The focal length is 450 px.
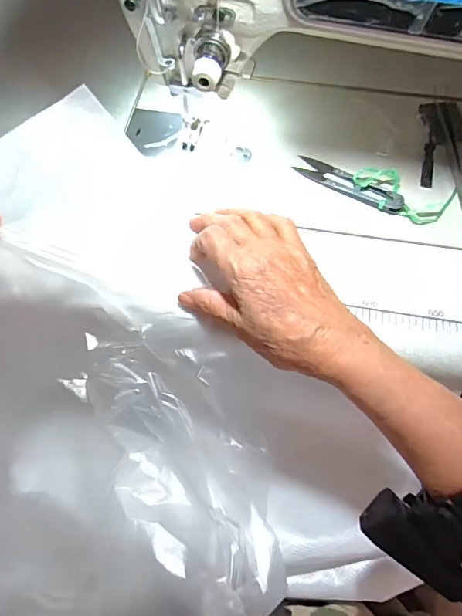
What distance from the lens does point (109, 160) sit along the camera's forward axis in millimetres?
403

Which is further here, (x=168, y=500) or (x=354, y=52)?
(x=354, y=52)

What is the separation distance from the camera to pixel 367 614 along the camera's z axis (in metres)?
0.362

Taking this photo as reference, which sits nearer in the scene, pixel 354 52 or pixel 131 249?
pixel 131 249

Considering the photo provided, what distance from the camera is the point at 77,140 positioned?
393 mm

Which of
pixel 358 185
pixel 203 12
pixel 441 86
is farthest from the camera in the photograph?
pixel 441 86

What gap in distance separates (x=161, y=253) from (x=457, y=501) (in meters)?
0.299

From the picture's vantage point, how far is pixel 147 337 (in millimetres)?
349

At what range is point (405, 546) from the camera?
283 mm

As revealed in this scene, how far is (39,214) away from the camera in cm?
39.7

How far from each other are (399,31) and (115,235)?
0.273 metres

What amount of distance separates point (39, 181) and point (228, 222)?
0.181m

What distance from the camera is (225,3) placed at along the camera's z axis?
27.1cm

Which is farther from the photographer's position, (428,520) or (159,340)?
(159,340)

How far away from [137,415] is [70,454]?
0.119m

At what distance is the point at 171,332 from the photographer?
1.142 feet

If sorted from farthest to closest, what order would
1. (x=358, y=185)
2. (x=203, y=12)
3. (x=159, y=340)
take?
(x=358, y=185) > (x=159, y=340) > (x=203, y=12)

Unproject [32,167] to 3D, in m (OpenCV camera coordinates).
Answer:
(-0.171, -0.122, 0.387)

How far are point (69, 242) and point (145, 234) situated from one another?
68mm

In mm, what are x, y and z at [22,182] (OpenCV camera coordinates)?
(-181, -109, 388)

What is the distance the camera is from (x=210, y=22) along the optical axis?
0.925ft

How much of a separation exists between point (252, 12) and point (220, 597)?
0.351 meters

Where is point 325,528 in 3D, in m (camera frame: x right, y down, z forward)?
(0.079, 0.183, 0.372)
